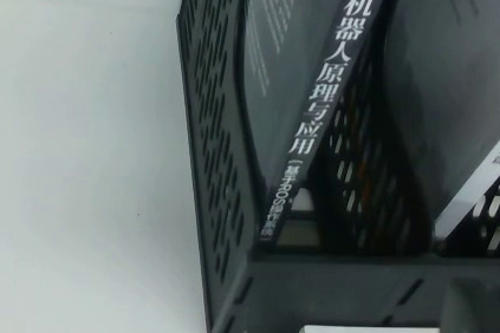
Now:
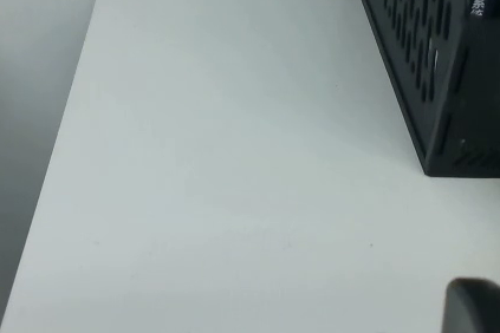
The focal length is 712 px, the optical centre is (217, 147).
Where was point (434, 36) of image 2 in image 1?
[229, 224]
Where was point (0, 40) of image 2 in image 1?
out of view
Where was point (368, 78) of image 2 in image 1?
[172, 203]
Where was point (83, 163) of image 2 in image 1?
out of view
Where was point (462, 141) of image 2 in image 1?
[245, 329]
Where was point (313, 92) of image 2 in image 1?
[112, 224]
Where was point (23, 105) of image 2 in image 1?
out of view
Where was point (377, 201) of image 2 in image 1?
out of view
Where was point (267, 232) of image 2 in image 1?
out of view
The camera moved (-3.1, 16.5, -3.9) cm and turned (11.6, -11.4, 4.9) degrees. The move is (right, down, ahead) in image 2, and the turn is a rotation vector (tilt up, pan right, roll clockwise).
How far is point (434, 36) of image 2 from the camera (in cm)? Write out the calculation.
In image 1: (229, 224)
Lens distortion: small
With the camera's turn undone = (229, 224) rotated by (-11.6, 11.4, -4.9) degrees = (391, 372)
Shift in y = 372 − 36 = 336 px
Pixels from centre = 372 − 147 = 225 px
Depth = (focal length × move down − pixels from centre × move ahead) / shift = (712 × 16.5 − 225 × (-3.9)) / 336 = (11748 − (-877.5)) / 336 = 12625.5 / 336 = 37.6 cm
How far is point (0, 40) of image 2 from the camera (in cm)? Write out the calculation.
In image 1: out of view, so can't triangulate
Depth by eye ≈ 60.6 cm
